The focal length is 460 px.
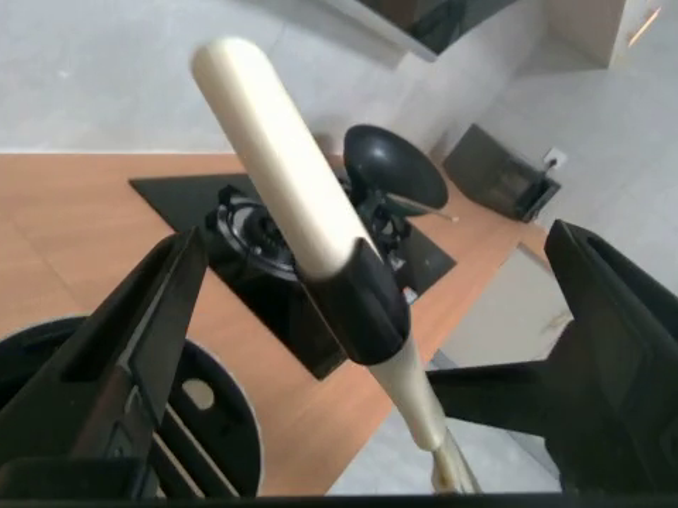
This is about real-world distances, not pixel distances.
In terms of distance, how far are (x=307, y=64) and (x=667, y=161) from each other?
1.204 m

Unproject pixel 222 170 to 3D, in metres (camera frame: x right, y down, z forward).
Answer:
(-0.201, -0.145, 0.799)

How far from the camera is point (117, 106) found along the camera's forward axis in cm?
63.9

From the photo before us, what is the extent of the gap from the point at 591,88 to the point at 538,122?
0.179 meters

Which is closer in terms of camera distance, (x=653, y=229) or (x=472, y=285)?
(x=472, y=285)

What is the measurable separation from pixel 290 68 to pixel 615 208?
3.932 feet

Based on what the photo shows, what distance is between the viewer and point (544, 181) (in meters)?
1.460

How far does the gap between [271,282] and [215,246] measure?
0.299 feet

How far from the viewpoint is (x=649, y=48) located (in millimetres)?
1358

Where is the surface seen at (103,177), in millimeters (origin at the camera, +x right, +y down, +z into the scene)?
(-304, -99, 597)

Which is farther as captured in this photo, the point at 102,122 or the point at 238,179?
the point at 238,179

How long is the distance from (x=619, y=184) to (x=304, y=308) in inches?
50.74

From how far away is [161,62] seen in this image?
0.638m

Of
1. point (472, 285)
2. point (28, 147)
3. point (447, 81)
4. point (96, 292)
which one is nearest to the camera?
point (96, 292)

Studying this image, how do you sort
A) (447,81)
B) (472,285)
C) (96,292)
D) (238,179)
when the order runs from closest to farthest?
(96,292) < (238,179) < (472,285) < (447,81)

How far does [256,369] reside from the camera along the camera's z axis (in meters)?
0.507

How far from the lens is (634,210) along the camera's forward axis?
1462mm

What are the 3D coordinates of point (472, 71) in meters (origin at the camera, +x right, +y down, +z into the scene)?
(0.393, -0.540, 1.360)

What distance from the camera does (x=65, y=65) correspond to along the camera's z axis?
21.22 inches

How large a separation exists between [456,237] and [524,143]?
0.661 m

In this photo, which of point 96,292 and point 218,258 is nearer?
point 96,292

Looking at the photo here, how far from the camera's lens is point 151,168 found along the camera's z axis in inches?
26.77

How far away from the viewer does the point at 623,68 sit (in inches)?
55.63
